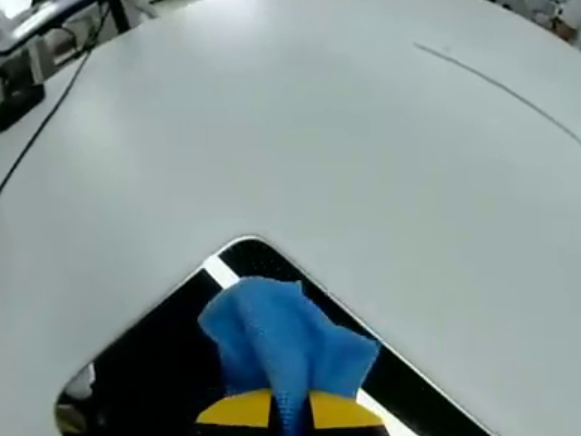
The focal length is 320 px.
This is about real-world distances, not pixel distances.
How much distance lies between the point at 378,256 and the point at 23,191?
1.031 feet

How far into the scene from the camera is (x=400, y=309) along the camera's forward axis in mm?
146

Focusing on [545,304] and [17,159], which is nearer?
[545,304]

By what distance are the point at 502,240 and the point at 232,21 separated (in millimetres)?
446

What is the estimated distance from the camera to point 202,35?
380 mm

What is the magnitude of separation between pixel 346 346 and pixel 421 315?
50 millimetres

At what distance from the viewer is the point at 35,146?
268mm

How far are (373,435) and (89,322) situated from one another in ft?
0.53

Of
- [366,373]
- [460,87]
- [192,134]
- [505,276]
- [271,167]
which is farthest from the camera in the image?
[460,87]

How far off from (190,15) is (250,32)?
190 mm

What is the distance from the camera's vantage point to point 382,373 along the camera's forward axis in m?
0.12

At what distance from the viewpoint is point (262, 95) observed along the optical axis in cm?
26.3

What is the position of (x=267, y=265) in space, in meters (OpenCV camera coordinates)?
(-0.012, 0.024, 0.160)

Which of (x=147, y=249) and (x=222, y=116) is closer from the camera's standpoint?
(x=147, y=249)

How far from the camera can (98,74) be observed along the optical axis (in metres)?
0.35

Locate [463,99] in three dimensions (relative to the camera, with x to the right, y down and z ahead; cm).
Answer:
(16.7, -11.8, 25.9)

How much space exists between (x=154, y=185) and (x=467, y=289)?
208 mm

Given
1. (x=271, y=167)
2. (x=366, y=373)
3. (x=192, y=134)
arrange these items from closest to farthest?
(x=366, y=373)
(x=271, y=167)
(x=192, y=134)

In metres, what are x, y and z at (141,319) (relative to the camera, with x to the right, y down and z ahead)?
(-0.077, 0.051, 0.144)

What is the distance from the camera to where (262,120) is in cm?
23.9

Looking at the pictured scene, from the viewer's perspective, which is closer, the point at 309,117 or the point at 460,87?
the point at 309,117

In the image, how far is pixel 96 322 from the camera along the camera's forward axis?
0.15 m

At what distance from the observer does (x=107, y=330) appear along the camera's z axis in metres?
0.14
